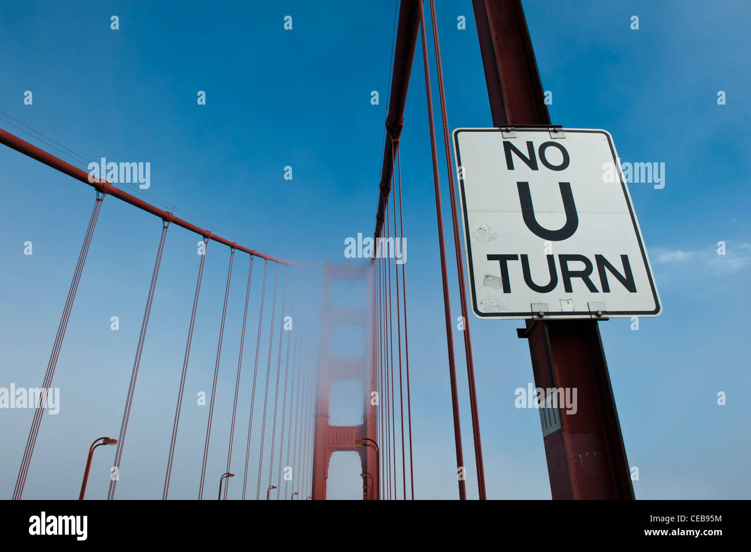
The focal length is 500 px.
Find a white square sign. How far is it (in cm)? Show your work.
Location: (550, 225)
Opposite edges: (473, 129), (622, 315)
Span in the image = sqrt((622 - 473)^2 + (315 - 129)^2) = 238 px
Real span ≈ 75.0 cm
Depth = focal length * real span / span in the image = 500 * 75.0 / 238 = 157.6 cm
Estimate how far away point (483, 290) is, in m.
1.512
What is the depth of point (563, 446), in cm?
155.7
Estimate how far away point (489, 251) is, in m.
1.546
